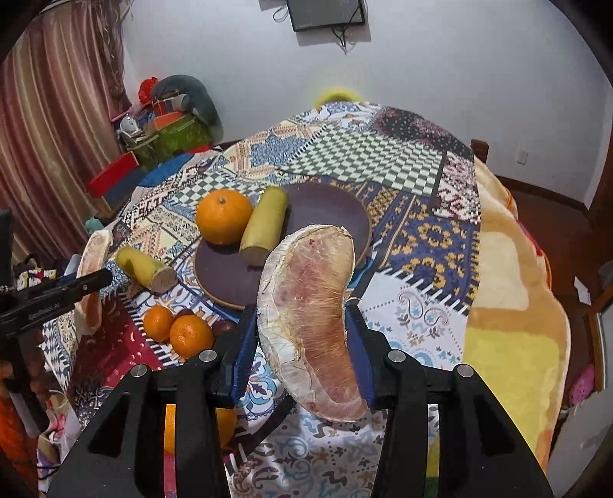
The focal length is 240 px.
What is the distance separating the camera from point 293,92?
1.225 meters

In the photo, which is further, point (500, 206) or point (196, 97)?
point (196, 97)

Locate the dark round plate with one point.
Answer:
(330, 208)

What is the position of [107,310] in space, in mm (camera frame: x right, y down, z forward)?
(-235, 69, 215)

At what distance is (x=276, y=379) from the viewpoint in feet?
0.499

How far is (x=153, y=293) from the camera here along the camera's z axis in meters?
0.239

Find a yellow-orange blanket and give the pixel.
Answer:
(514,307)

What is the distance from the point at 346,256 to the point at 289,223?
0.521ft

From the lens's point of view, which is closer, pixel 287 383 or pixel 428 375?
pixel 428 375

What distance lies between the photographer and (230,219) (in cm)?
24.3

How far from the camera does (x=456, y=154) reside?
37.9cm

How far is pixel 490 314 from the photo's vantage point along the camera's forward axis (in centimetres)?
16.0

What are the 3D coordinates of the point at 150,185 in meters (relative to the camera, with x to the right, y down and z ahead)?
(-0.655, -0.303, 0.862)

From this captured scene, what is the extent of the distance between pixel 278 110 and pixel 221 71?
20.56 inches

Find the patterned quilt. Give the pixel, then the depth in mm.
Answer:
[384,161], 368 mm

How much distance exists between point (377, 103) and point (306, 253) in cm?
141.5

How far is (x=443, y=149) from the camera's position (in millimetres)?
391

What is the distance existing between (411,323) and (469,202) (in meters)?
0.212

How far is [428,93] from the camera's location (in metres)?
0.960

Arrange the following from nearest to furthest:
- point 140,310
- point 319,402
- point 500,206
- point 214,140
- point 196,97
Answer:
1. point 319,402
2. point 140,310
3. point 500,206
4. point 196,97
5. point 214,140
